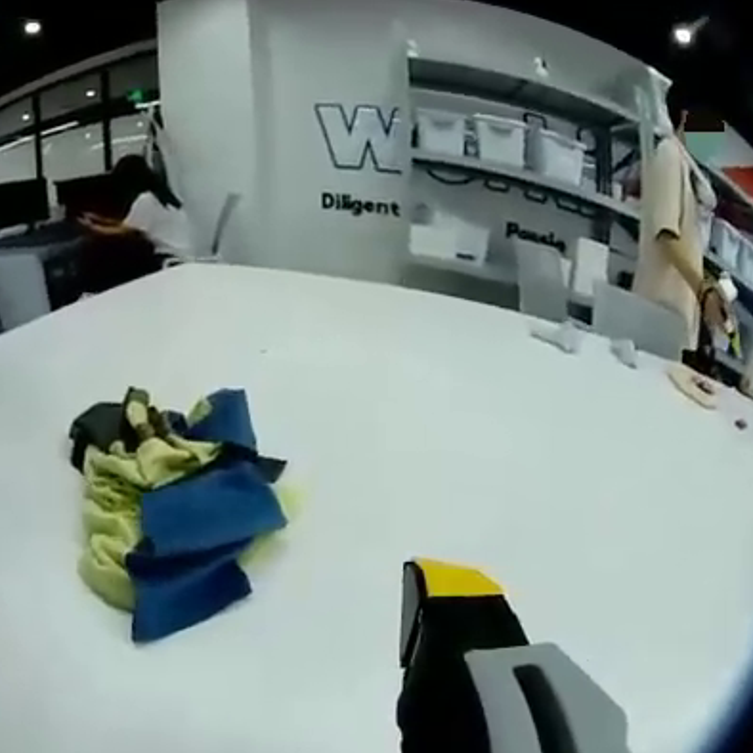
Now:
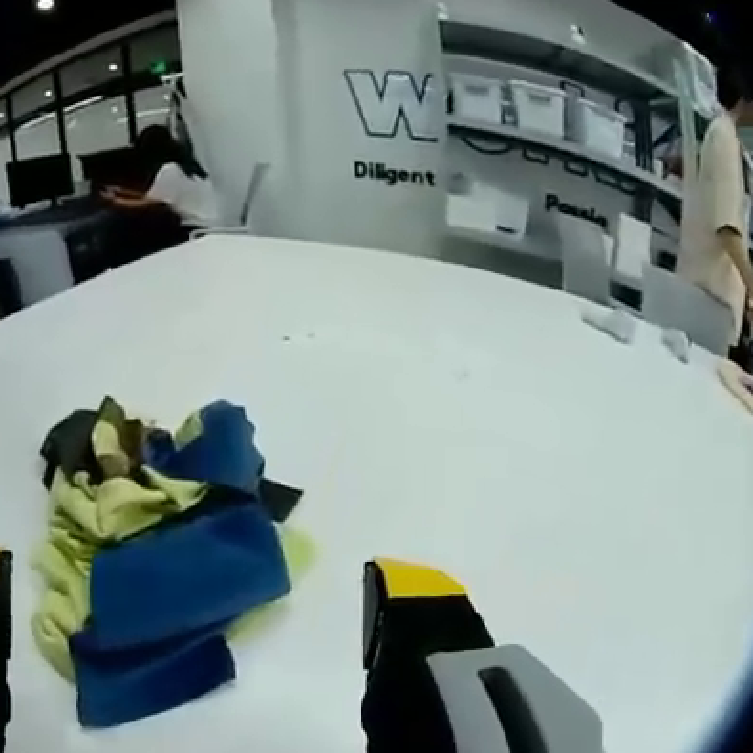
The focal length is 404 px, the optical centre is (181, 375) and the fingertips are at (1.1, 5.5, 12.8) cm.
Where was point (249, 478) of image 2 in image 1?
[250, 444]
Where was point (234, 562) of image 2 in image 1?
[244, 502]
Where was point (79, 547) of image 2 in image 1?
[120, 499]
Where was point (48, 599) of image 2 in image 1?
[95, 540]
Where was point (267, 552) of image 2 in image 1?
[267, 499]
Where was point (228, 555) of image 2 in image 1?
[239, 497]
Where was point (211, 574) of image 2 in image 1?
[229, 509]
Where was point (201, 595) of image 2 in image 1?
[224, 523]
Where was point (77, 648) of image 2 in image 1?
[133, 563]
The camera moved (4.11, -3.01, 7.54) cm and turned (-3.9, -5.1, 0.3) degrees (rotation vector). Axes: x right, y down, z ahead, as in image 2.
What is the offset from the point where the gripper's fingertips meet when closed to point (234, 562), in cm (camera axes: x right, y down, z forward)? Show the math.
In image 1: (244, 502)
Lens distortion: too large to triangulate
Depth by eye: about 20.2 cm
Right of the camera: about 2.9 cm
Down from the camera: about 10.2 cm
Offset = (right, down, depth) - fingertips = (2.9, 10.2, 20.2) - (1.1, 5.5, 12.8) = (1.8, 4.7, 7.4) cm
Would the fingertips close on that exact spot? no
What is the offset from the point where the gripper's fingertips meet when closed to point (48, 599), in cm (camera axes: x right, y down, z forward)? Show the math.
In image 1: (95, 540)
Lens distortion: too large to triangulate
Depth by eye: about 19.2 cm
Right of the camera: about -7.4 cm
Down from the camera: about 12.5 cm
Offset = (right, down, depth) - fingertips = (-7.4, 12.5, 19.2) - (1.1, 5.5, 12.8) = (-8.5, 7.0, 6.4) cm
Would the fingertips close on that exact spot? no
